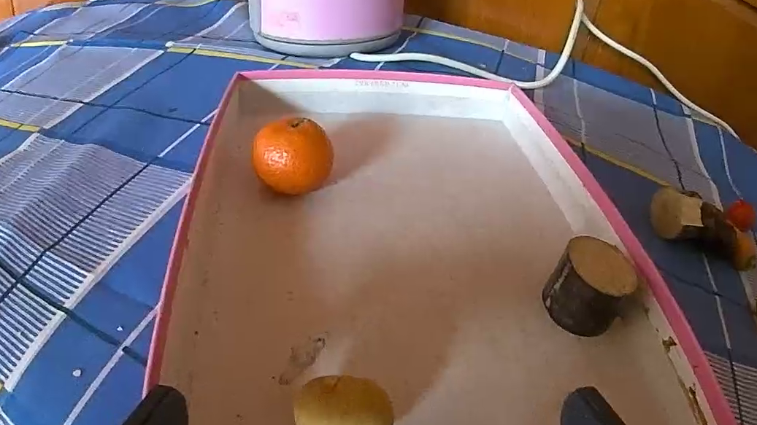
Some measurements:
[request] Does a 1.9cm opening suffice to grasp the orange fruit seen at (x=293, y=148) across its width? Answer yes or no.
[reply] no
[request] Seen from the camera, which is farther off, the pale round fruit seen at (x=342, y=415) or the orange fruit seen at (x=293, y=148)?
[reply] the orange fruit
